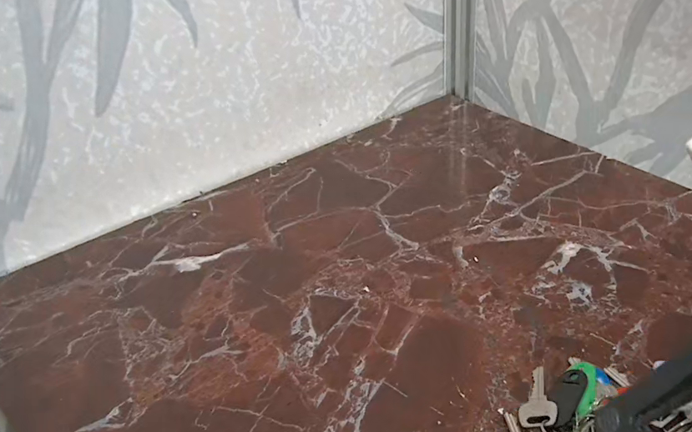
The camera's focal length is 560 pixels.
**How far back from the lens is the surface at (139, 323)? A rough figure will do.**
The depth is 19 inches.

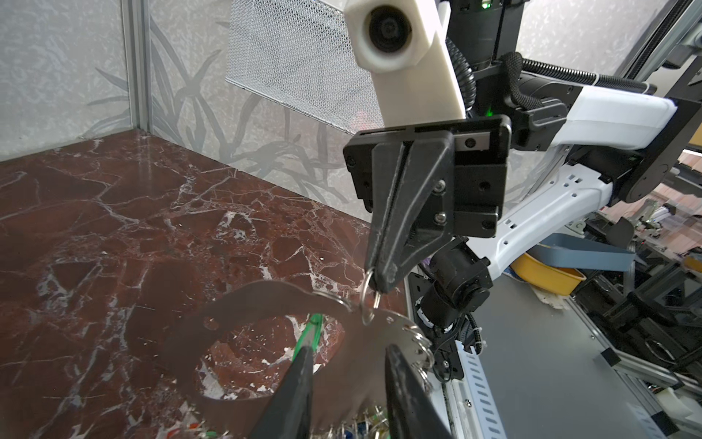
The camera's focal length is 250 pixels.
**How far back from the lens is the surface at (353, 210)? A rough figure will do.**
The depth is 29 inches.

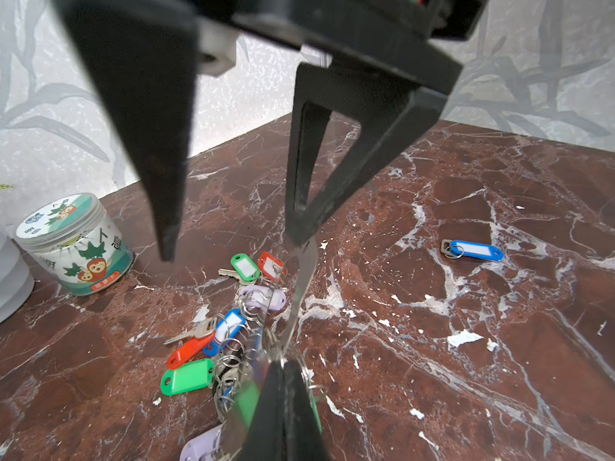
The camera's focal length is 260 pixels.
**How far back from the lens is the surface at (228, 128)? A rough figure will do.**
The depth is 25 inches.

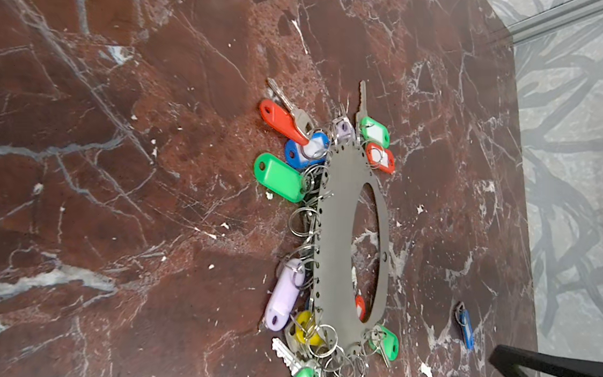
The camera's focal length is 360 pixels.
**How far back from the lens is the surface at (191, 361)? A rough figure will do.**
The depth is 8 inches.

